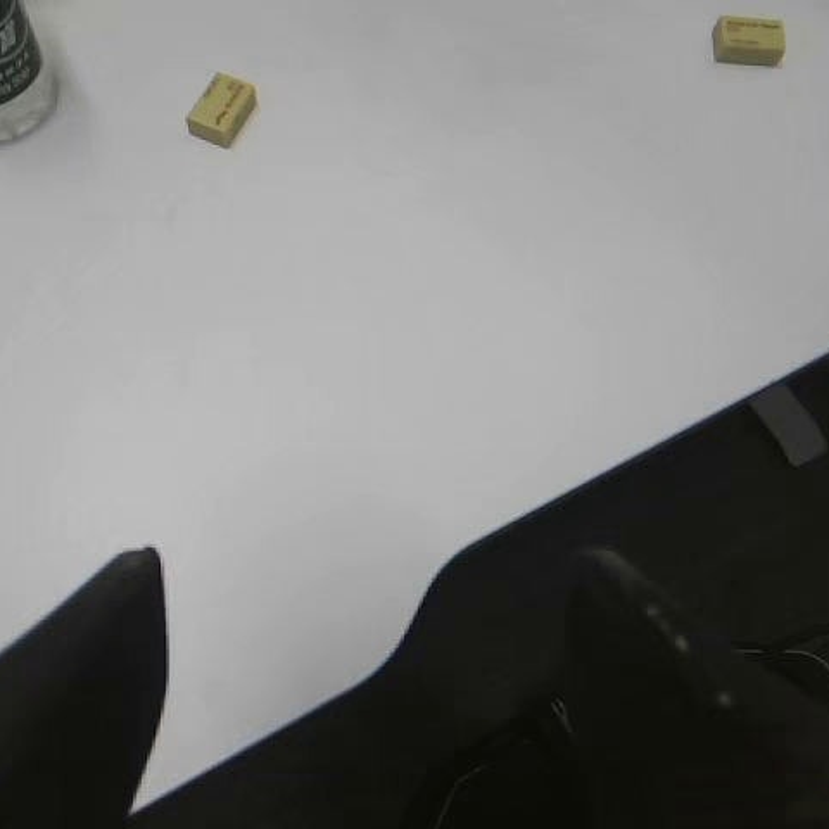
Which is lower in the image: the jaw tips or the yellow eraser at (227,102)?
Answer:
the jaw tips
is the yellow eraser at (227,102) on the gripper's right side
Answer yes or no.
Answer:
no
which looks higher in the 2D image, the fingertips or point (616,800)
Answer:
the fingertips
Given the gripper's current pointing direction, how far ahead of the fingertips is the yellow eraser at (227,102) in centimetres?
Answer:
32.6
